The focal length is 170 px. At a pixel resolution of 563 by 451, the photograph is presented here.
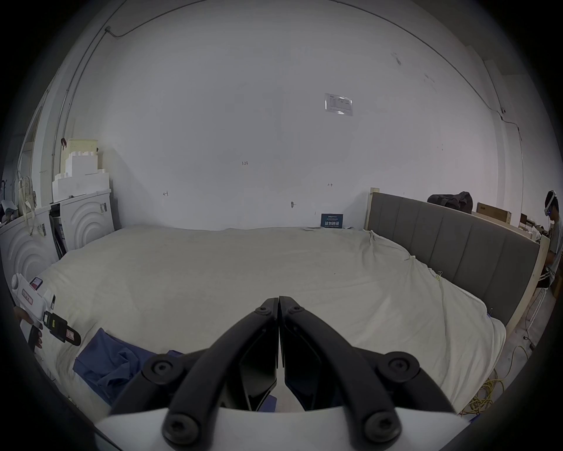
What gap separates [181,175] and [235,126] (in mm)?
528

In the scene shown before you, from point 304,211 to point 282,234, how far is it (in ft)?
0.936

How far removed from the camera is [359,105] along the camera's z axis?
3.289 feet

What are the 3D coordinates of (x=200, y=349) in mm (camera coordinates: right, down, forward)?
(-182, 276, 278)

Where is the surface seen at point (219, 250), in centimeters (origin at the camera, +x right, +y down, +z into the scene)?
(-30.6, 12.0, 77.4)

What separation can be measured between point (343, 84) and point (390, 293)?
4.717 feet

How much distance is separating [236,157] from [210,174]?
0.221 meters

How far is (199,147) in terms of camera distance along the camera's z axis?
3.337ft

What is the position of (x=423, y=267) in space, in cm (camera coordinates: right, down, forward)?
(61.2, 18.1, 53.6)

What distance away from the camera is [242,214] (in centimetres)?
117.5

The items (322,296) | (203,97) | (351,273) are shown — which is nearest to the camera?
(322,296)

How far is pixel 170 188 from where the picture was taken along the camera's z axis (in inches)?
42.35

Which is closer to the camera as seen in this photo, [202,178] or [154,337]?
[154,337]

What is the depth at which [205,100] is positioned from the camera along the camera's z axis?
0.917 meters

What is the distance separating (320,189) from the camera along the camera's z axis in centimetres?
117.3

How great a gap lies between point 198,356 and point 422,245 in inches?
35.11

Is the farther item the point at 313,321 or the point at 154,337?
the point at 154,337

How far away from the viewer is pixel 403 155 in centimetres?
113.2

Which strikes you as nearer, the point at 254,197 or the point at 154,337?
the point at 154,337

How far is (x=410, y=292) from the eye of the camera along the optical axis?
0.443 meters

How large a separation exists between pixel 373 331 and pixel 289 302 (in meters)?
0.402

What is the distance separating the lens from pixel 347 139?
1.082 metres

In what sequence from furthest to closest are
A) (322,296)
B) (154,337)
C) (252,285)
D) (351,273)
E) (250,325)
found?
(351,273) → (252,285) → (322,296) → (154,337) → (250,325)
